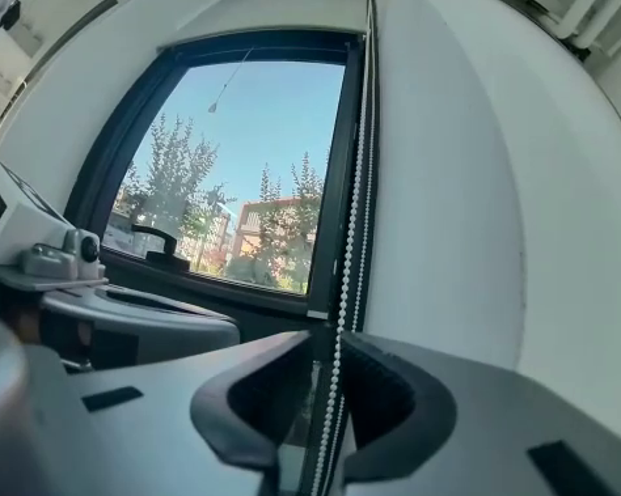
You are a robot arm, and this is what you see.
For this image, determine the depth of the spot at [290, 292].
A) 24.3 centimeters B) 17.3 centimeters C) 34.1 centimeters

C)

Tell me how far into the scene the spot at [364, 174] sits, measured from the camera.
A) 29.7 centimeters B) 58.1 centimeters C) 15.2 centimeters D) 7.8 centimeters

A)

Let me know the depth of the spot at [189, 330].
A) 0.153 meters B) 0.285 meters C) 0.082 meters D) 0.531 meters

C)

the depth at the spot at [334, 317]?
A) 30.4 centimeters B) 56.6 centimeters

A)

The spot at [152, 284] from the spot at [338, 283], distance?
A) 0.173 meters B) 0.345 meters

B)

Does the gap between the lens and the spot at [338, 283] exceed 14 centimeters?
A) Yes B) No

A)

